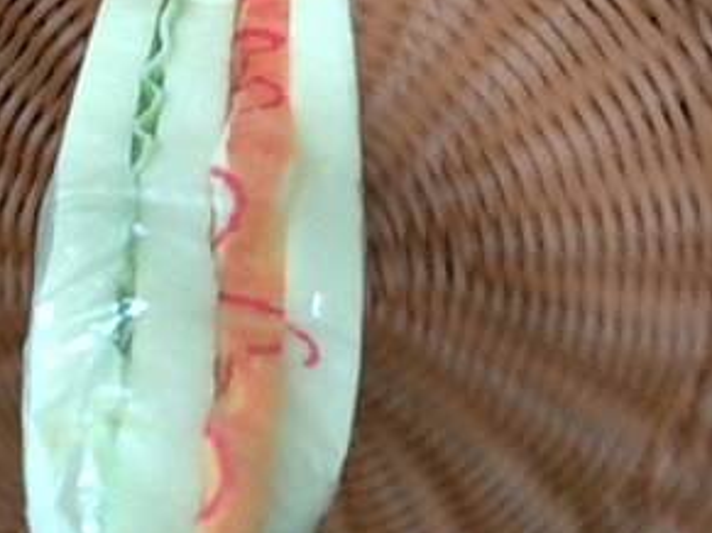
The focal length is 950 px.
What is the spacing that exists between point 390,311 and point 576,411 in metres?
0.055

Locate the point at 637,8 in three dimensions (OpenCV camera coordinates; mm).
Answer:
(66, -61, 230)

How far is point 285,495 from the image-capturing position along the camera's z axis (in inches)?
5.17

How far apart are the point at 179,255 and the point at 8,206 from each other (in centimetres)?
12.1

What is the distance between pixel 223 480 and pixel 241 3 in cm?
7.6

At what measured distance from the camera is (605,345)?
0.250 metres

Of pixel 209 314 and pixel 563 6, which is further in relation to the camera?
pixel 563 6

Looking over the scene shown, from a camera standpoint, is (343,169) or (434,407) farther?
(434,407)

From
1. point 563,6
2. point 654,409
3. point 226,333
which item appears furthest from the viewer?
point 654,409

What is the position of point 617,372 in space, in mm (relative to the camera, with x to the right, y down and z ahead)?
(66, 27, 252)

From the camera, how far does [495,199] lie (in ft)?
0.799

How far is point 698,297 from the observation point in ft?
0.809

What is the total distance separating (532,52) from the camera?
0.763 feet

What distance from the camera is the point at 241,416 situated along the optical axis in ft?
0.427

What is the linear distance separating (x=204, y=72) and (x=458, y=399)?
0.452 feet

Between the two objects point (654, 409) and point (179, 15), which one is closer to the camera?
point (179, 15)

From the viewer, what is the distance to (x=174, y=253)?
0.135 meters

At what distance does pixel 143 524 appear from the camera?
12.4 cm

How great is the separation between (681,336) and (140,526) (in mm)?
167

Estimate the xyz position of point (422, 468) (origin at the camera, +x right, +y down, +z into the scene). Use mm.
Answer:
(17, 54, 262)

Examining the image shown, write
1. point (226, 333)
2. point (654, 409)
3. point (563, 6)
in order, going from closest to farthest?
point (226, 333)
point (563, 6)
point (654, 409)

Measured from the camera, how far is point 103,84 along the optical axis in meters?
0.145
